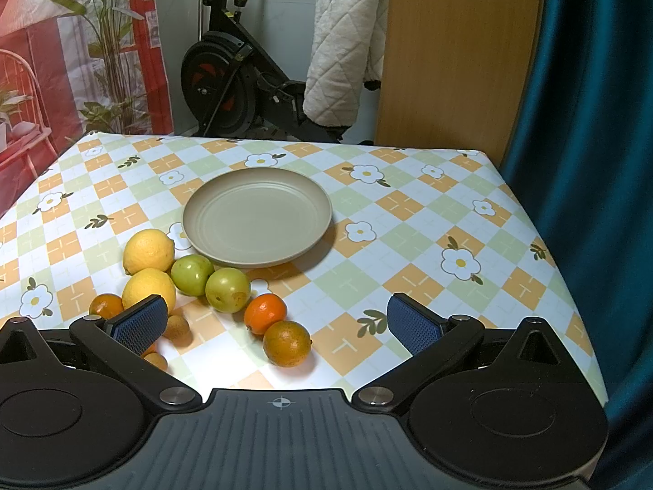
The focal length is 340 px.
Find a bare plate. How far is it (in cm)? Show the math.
Pixel: (201, 218)
Edge pixels: (182, 226), (332, 209)
Size in pixels = sqrt((332 - 182)**2 + (226 - 209)**2) = 151 px
True size ~ 19.6 cm
Distance from the camera = focal length * true size / size in pixels = 340 * 19.6 / 151 = 44.1 cm
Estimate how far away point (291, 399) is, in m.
0.058
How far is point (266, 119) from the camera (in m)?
1.419
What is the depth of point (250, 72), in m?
1.283
